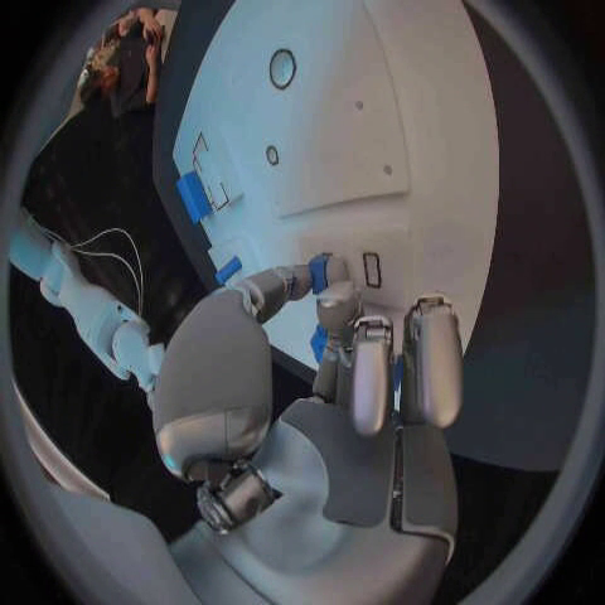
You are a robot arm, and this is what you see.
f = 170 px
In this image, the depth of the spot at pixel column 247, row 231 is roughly 18.8 centimetres.
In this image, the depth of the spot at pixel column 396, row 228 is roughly 8.9 centimetres.
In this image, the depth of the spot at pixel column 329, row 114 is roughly 7.2 centimetres.
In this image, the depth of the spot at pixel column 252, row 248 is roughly 20.0 centimetres.
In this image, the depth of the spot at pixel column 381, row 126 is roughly 6.2 centimetres.
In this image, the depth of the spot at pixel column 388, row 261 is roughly 10.2 centimetres.
